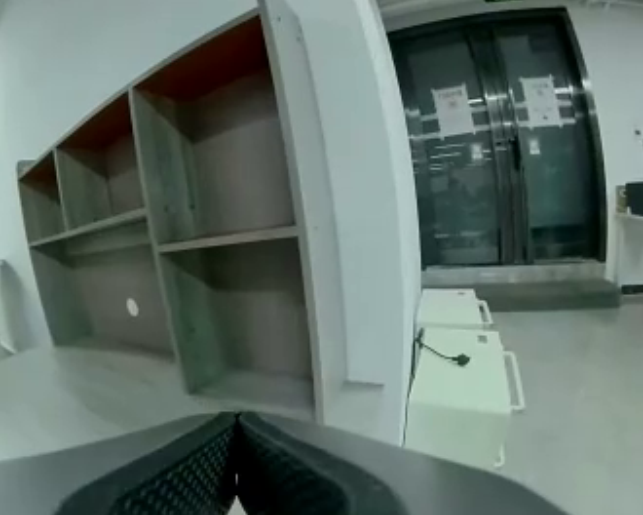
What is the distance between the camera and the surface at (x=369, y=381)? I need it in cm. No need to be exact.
48 cm.
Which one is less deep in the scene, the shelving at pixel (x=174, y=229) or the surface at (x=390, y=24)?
The shelving at pixel (x=174, y=229).
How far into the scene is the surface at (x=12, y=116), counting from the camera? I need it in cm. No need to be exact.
73 cm.
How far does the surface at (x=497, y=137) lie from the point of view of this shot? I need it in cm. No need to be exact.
259 cm.
